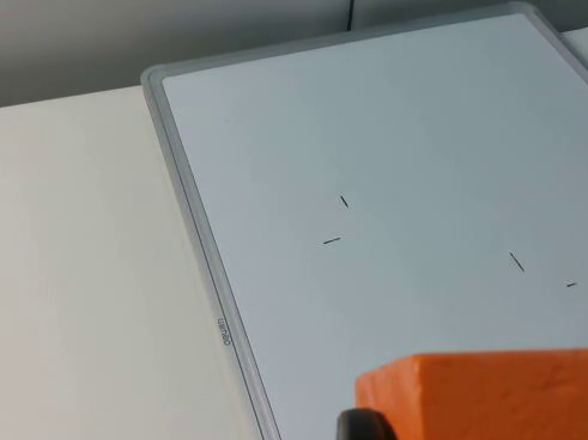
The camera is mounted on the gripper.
By what amount is the surface at (395, 87) deeper than the surface at (402, 346), in cm? No need to be exact. Don't use digits.

Eighteen centimetres

What is the distance between the camera and the orange cube at pixel (519, 433), in cm? No need to be exact. Don't use digits.

Ten centimetres

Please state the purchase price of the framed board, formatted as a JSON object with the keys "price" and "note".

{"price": null, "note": "The purchase price cannot be determined from the photo."}

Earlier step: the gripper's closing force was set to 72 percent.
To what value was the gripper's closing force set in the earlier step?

The gripper's closing force was set to 72 percent.

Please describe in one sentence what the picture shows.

The picture shows a grey-framed whiteboard bearing a few short black marks on a pale surface, with an orange block-like object in the lower right foreground.

At what distance from the camera does the surface at (491, 17) appear, in cm? No need to be exact. Don't use digits.

Seventy-four centimetres

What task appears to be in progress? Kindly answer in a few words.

Possibly marking or wiping a whiteboard.

